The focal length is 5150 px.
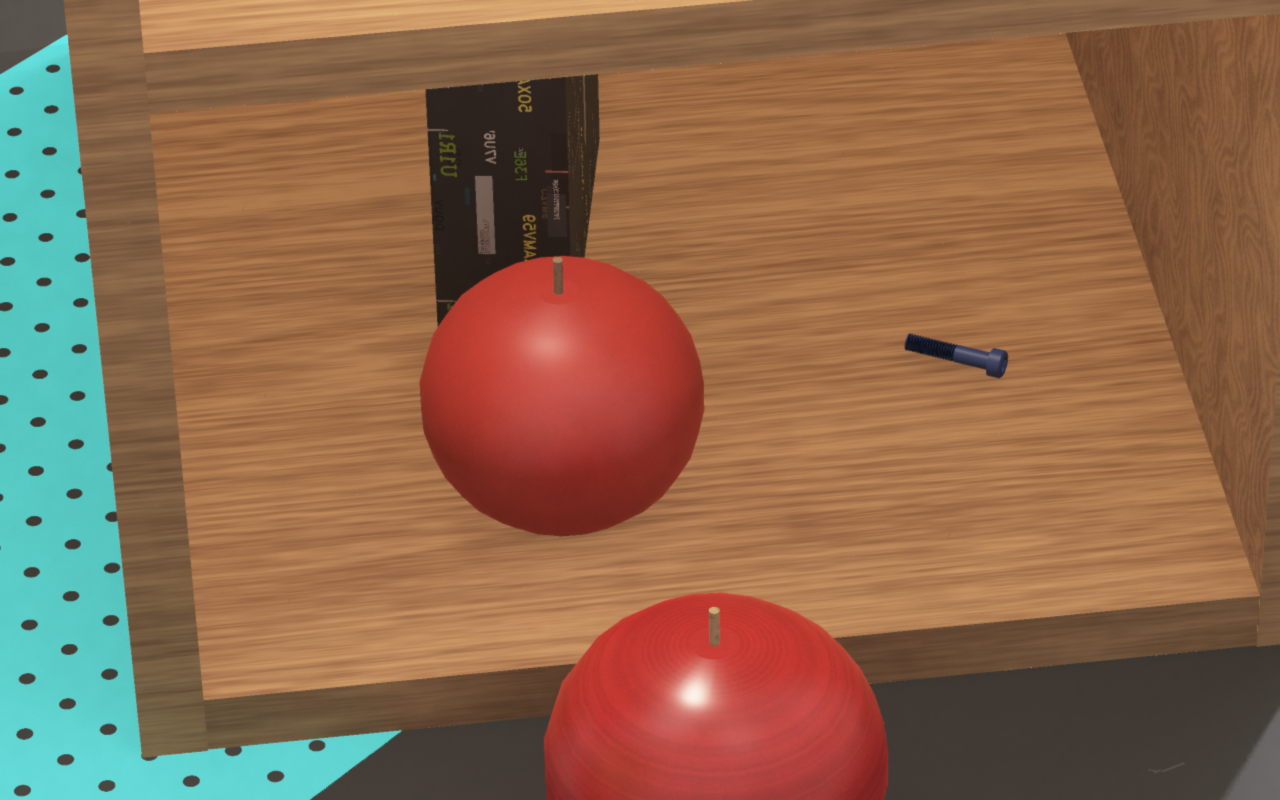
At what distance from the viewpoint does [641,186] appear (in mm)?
1460

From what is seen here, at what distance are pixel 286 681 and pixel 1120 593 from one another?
0.703ft

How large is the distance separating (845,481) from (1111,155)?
0.161 meters

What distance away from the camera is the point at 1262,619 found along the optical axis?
1322 mm

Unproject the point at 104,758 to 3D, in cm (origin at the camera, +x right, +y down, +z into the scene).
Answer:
(-13.5, 9.1, 130.1)

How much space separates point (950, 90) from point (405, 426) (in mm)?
216

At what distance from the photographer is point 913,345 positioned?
1393mm

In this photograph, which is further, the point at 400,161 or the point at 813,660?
the point at 400,161

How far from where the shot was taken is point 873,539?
1.337 m

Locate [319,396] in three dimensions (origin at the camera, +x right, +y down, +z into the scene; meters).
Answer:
(-0.086, -0.001, 1.388)

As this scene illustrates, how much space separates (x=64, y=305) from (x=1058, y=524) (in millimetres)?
297

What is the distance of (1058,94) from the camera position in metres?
1.492

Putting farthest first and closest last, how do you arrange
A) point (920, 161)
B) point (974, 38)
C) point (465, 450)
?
point (920, 161)
point (465, 450)
point (974, 38)

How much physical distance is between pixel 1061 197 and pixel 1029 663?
0.182 metres

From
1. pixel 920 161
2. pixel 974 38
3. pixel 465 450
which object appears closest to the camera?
pixel 974 38

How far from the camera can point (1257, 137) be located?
126.9 cm

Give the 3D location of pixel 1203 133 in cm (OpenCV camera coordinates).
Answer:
(14.6, -6.9, 133.3)

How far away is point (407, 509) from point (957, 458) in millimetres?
146

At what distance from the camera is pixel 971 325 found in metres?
1.407

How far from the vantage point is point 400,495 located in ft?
4.443

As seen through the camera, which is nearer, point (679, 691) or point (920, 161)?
point (679, 691)

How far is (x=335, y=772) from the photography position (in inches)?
51.00

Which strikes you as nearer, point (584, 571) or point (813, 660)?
point (813, 660)
